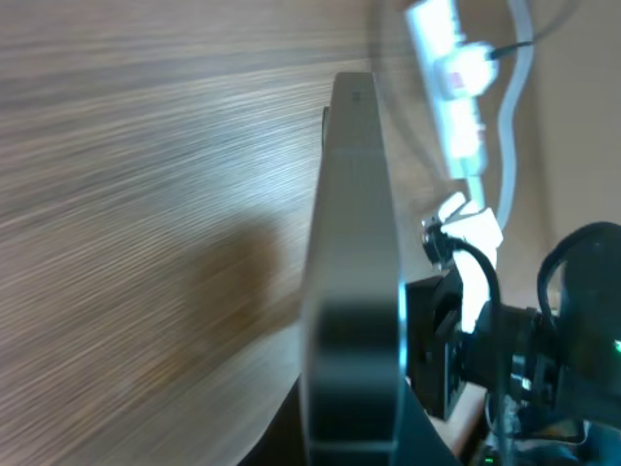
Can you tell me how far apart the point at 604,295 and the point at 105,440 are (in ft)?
0.829

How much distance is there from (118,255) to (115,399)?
7.5 centimetres

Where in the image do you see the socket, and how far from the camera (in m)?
(448, 78), 0.432 m

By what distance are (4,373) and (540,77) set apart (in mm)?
886

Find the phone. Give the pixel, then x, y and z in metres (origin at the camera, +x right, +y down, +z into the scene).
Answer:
(353, 220), at (0.007, -0.002, 0.065)

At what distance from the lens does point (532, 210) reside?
0.752 meters

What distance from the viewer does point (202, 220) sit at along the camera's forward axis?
0.862ft

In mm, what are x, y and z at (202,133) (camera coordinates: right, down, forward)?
(-65, -60, 262)

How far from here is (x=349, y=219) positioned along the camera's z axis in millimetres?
65

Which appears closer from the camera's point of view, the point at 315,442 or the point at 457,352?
the point at 315,442

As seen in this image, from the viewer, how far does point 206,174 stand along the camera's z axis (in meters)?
0.264

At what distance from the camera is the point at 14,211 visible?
19.7 cm

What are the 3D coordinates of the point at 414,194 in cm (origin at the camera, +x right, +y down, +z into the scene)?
(11.2, -4.1, 44.2)

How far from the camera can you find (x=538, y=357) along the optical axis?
234 mm

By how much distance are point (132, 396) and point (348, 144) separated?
0.690ft

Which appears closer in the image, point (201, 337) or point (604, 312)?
point (604, 312)

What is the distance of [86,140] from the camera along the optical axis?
0.712 feet

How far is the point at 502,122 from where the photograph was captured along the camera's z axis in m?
0.630
